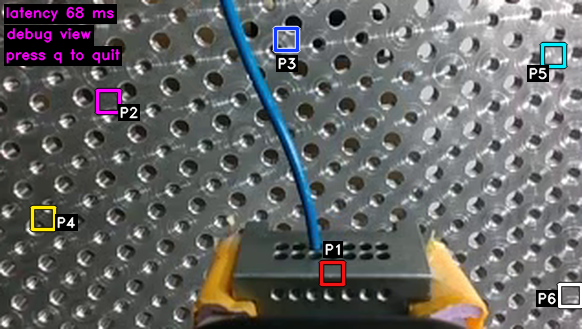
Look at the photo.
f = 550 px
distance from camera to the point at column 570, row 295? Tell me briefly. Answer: Around 29.4 centimeters.
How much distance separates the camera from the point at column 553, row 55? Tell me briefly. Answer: Somewhere near 25.4 centimeters.
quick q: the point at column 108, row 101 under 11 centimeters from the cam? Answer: No.
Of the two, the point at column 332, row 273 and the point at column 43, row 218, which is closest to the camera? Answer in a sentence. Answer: Pretty sure it's the point at column 332, row 273.
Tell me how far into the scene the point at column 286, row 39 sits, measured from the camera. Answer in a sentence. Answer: I'd estimate 25.3 centimeters.
